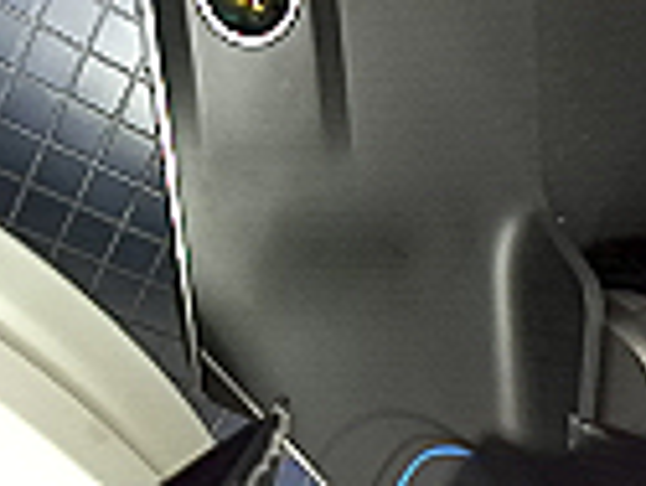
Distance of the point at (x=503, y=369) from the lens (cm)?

29.9cm

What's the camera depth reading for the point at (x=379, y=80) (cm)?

26.9cm

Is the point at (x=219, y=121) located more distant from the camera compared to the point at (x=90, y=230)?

no

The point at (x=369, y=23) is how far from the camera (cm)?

26.0cm

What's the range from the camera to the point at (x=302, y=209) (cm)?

26.8cm

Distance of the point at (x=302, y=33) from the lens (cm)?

25.0cm

